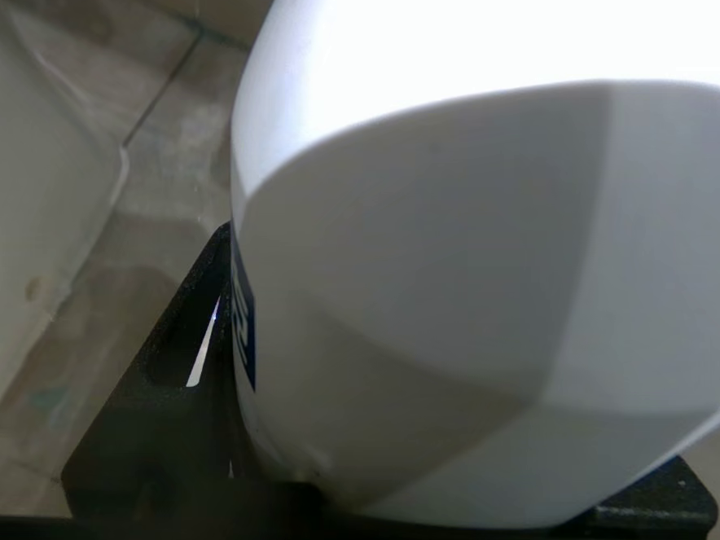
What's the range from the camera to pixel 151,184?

Around 0.402 meters.

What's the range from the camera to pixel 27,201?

Around 0.291 meters.

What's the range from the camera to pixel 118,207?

Around 0.391 meters.

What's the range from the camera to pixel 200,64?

Around 0.453 meters.

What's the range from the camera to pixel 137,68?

Around 0.435 meters.

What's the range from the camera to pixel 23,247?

Around 0.299 meters.

